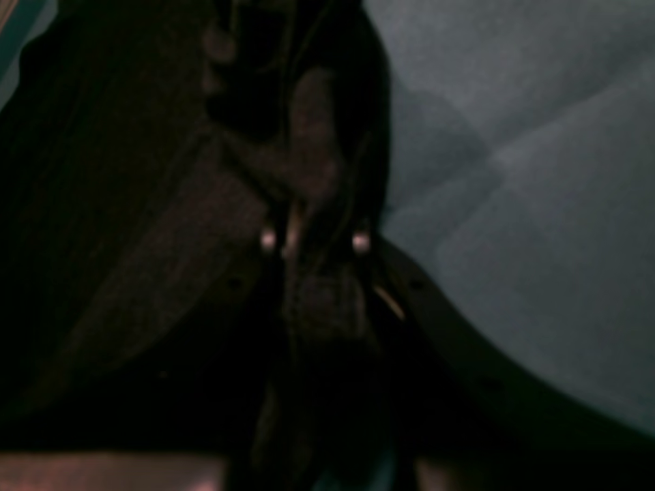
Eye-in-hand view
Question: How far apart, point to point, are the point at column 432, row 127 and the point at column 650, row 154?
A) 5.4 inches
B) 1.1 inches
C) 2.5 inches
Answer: C) 2.5 inches

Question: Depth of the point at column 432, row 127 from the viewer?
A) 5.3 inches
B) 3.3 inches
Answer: A) 5.3 inches

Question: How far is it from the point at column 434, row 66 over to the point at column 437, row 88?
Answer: 0.4 inches

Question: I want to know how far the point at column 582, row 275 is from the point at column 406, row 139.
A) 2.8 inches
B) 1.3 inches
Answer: A) 2.8 inches

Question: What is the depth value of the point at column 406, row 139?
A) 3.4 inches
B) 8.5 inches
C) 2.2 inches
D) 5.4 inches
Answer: D) 5.4 inches

